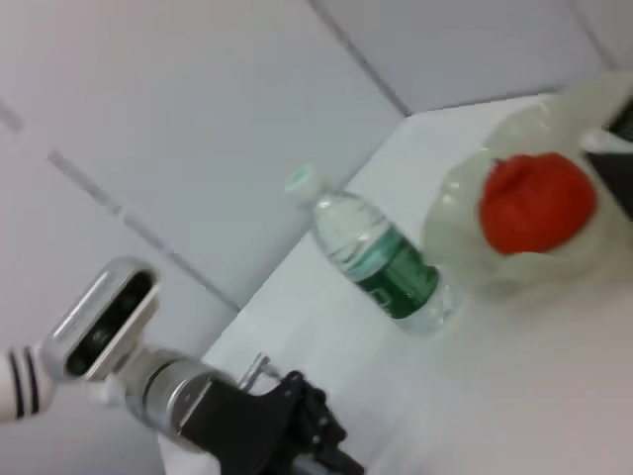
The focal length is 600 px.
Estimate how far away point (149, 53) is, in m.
0.823
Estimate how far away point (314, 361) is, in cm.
63.2
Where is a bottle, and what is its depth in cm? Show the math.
Position in the image: (357, 237)
Edges: (292, 173), (442, 322)
Apparent size = √((442 − 292)² + (322 − 173)²) = 211 px
True size ≈ 17.9 cm
Depth = focal length × true size / apparent size = 600 × 17.9 / 211 = 50.9 cm
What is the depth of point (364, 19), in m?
0.816
